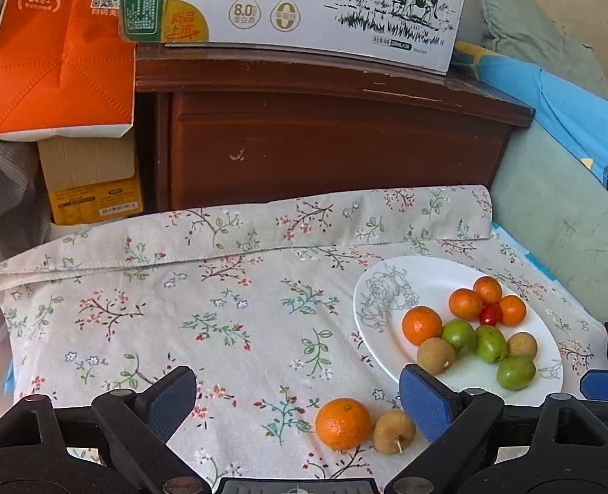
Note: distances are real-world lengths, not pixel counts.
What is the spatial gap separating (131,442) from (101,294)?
0.259 meters

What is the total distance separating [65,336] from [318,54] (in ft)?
1.151

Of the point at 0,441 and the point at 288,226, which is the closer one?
the point at 0,441

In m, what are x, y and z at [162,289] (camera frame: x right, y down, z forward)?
(-0.118, 0.034, 0.312)

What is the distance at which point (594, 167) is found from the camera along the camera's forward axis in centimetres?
38.3

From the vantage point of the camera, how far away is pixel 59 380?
219mm

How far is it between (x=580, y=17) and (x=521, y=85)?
0.774 m

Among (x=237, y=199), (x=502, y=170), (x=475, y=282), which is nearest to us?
(x=475, y=282)

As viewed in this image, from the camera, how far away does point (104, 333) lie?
262mm

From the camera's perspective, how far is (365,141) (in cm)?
40.9

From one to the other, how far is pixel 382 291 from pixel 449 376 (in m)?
0.097

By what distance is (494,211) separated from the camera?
0.549 meters

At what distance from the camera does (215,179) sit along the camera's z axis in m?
0.373

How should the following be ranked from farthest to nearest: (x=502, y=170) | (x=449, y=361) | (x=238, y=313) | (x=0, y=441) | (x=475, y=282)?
1. (x=502, y=170)
2. (x=475, y=282)
3. (x=238, y=313)
4. (x=449, y=361)
5. (x=0, y=441)

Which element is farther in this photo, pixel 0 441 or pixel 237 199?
pixel 237 199

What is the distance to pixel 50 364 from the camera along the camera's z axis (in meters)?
0.227

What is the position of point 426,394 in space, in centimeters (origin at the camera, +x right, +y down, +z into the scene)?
(3.9, 4.6, 11.4)

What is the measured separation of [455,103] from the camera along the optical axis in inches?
15.80

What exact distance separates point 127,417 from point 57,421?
1.8 cm

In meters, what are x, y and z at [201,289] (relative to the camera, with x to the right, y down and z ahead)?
(-0.086, 0.035, 0.322)

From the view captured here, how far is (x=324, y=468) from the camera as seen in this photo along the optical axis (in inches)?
8.20

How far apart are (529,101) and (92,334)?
1.933 ft

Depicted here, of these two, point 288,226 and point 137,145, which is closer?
point 288,226
